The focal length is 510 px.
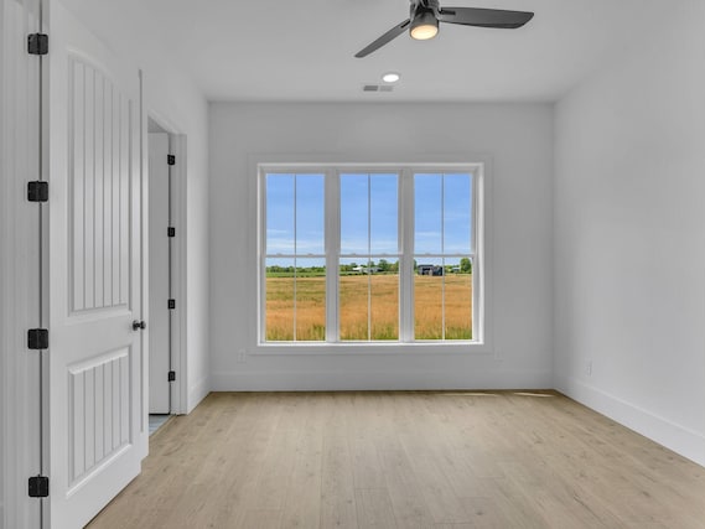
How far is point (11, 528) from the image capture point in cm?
206

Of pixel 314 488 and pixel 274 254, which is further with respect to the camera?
pixel 274 254

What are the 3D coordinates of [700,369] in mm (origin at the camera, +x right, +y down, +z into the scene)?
(2136, 647, 3223)

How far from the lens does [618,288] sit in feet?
13.4

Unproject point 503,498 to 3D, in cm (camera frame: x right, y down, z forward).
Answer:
(79, 123, 272)

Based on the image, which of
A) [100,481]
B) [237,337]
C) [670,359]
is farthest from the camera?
[237,337]

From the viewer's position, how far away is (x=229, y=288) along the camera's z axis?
4.99 m

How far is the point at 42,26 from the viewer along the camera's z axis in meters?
2.13

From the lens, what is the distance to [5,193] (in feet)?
6.75

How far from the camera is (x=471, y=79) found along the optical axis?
4533 millimetres

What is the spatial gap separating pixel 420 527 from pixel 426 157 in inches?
141

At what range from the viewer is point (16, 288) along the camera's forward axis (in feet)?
6.77

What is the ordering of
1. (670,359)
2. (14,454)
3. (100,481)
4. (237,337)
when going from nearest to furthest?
(14,454) < (100,481) < (670,359) < (237,337)

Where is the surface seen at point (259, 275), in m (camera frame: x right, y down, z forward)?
(-0.93, 0.11, 5.11)

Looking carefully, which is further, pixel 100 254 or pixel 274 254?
pixel 274 254

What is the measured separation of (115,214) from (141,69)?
101 cm

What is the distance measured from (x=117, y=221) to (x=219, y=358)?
2.57 meters

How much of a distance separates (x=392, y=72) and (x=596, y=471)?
130 inches

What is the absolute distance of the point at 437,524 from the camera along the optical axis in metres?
2.44

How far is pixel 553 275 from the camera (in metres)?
5.18

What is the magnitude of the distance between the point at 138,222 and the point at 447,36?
2487 mm

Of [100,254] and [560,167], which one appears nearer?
[100,254]

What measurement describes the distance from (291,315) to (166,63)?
2554 millimetres
